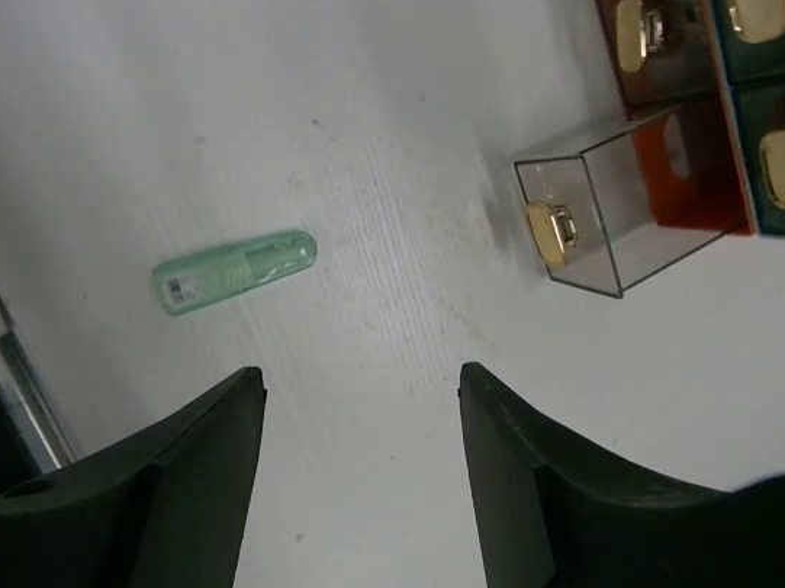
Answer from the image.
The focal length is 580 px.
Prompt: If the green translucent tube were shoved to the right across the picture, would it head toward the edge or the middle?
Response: The middle

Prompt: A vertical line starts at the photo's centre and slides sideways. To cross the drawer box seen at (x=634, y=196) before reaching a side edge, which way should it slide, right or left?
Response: Right

